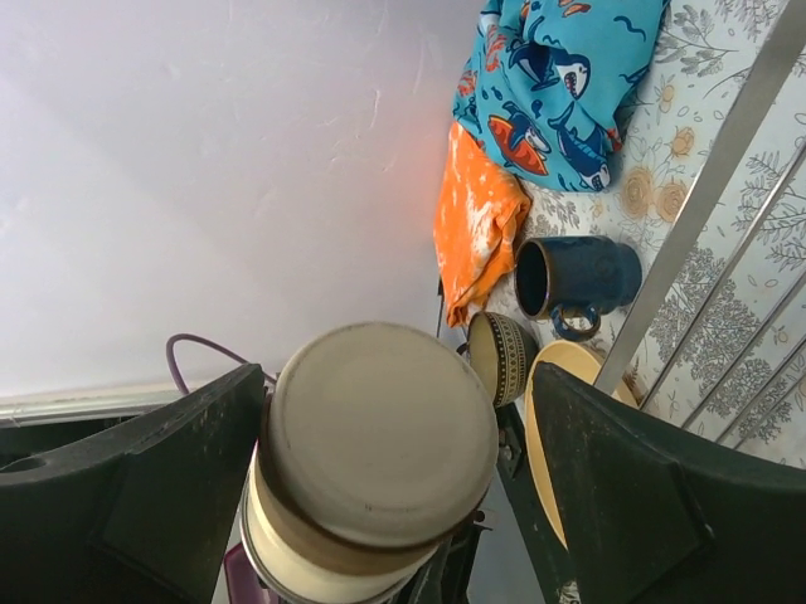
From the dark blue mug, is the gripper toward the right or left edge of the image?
left

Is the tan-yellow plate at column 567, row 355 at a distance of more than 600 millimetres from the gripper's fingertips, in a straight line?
no

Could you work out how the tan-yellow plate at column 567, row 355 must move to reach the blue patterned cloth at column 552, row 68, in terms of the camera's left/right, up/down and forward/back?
left: 26 millimetres, up: 243 millimetres, back: 44 millimetres

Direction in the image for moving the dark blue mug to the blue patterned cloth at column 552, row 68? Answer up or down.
up

